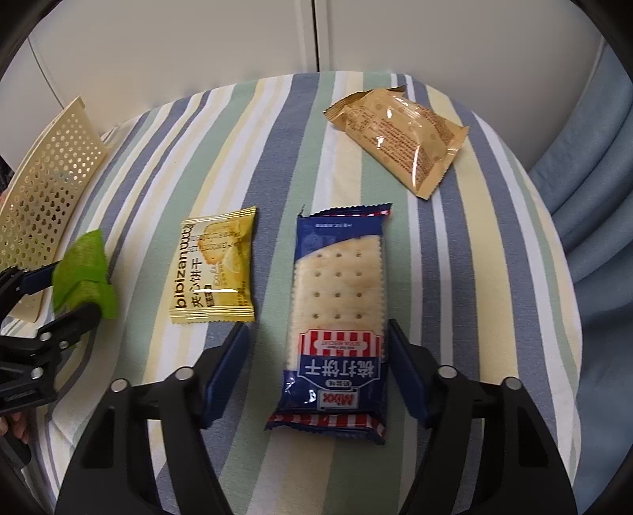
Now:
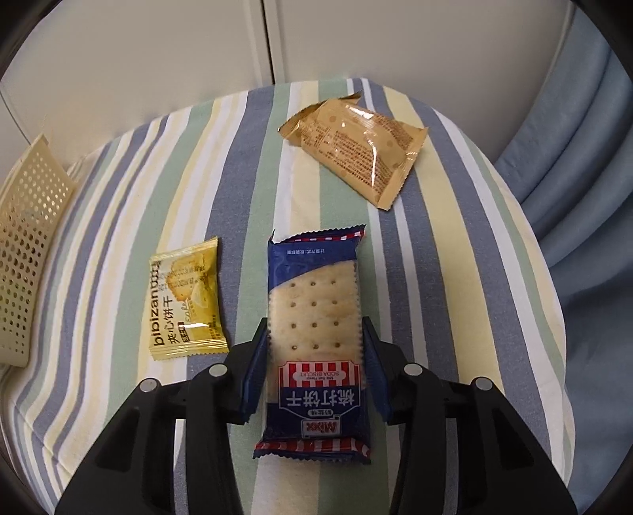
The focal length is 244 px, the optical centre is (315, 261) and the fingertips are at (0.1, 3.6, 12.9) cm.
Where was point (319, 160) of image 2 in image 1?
[362, 145]
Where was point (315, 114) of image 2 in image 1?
[362, 101]
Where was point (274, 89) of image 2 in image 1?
[319, 75]
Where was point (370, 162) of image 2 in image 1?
[413, 151]
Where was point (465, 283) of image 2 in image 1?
[494, 280]
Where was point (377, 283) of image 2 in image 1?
[411, 269]
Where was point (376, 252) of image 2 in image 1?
[412, 240]
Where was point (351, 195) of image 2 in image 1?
[392, 181]
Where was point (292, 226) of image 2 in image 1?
[331, 203]
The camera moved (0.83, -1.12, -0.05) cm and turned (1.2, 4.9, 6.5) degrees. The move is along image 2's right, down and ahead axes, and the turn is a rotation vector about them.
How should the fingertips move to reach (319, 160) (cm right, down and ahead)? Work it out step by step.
Same point in image 1: (362, 145)
Lens distortion: too large to triangulate
Estimated depth ≈ 17.1 cm
Right of the camera ≈ 0.3 cm
Down from the camera ≈ -7.5 cm
From the fingertips = (right, down, depth) - fingertips = (0.3, -7.5, 17.1) - (0.1, 3.6, 12.9) = (0.2, -11.1, 4.2) cm
Would the fingertips close on that exact spot? no
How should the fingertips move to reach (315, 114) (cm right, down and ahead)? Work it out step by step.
Same point in image 1: (362, 101)
Lens distortion: too large to triangulate
Estimated depth ≈ 16.4 cm
Right of the camera ≈ 0.0 cm
Down from the camera ≈ -11.3 cm
From the fingertips = (right, down, depth) - fingertips = (0.0, -11.3, 16.4) - (0.1, 3.6, 12.9) = (-0.1, -14.9, 3.5) cm
Would the fingertips close on that exact spot? no
